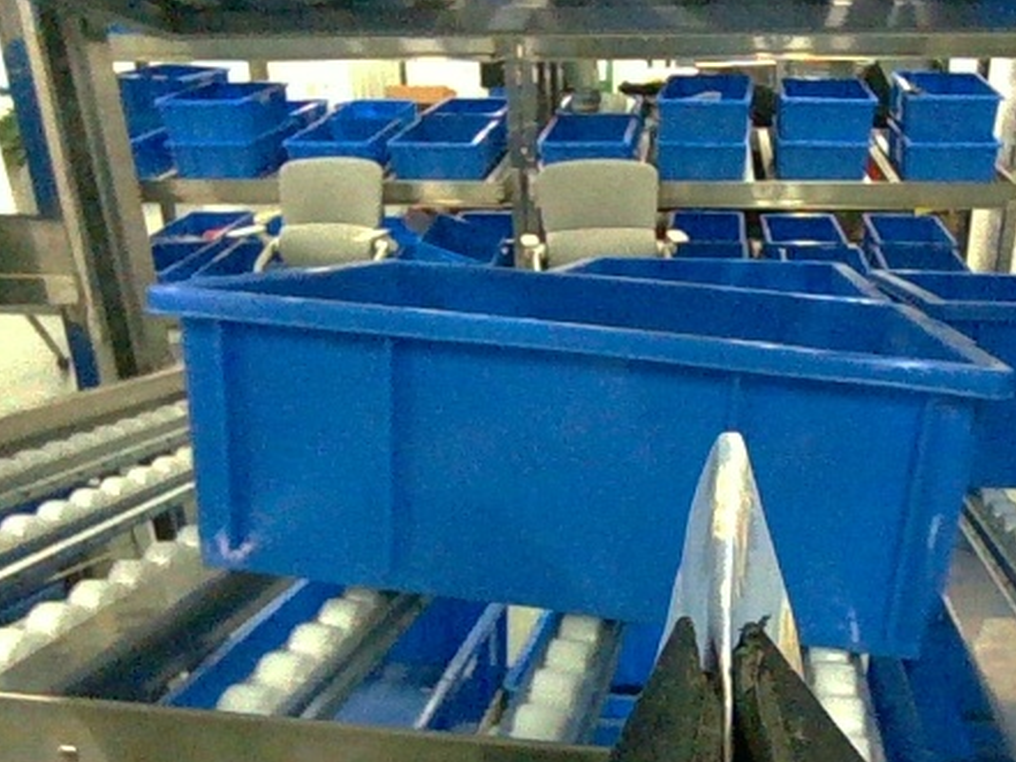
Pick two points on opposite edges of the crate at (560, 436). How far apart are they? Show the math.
Actual size ≈ 43.4 cm
Endpoints: (189, 389), (962, 488)
Size in the image = sqrt((962 - 189)^2 + (488 - 389)^2) = 779 px
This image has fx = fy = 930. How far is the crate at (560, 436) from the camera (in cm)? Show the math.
Depth = focal length * actual size / size in the image = 930 * 43.4 / 779 = 51.8 cm
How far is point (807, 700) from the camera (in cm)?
8.3
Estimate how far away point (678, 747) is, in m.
0.08
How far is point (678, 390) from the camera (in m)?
0.49
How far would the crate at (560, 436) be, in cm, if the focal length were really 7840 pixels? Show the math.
Depth = focal length * actual size / size in the image = 7840 * 43.4 / 779 = 436.8 cm
